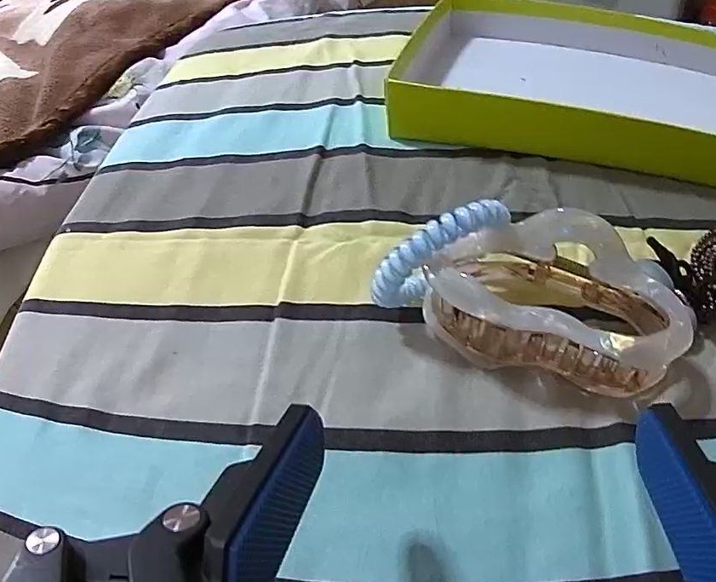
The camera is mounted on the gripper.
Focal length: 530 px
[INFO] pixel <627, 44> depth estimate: 31cm
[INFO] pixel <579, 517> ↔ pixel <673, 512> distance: 6cm
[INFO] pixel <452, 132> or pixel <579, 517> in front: pixel <579, 517>
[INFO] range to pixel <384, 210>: 23cm
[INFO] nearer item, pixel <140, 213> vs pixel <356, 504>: pixel <356, 504>
